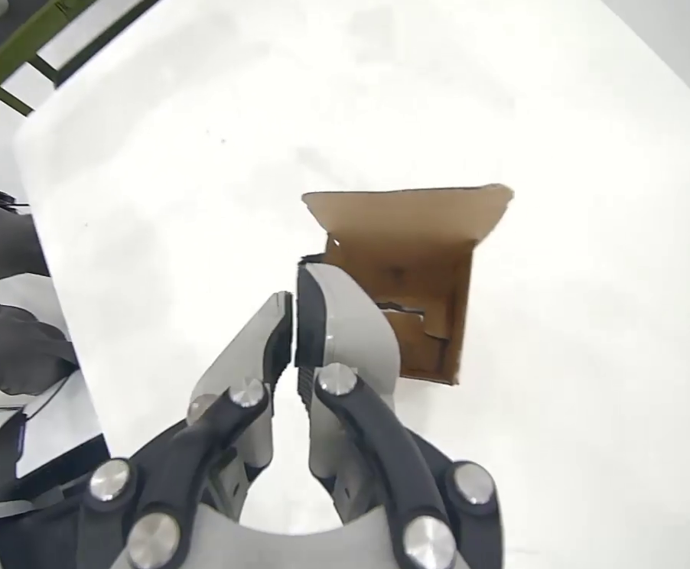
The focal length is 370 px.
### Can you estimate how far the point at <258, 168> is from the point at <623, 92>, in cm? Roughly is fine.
31

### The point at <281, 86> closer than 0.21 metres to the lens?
No.

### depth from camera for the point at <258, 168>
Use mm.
353

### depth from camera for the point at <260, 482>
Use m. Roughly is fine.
0.31

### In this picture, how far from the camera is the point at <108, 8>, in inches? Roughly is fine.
52

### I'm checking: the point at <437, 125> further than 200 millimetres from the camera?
Yes.

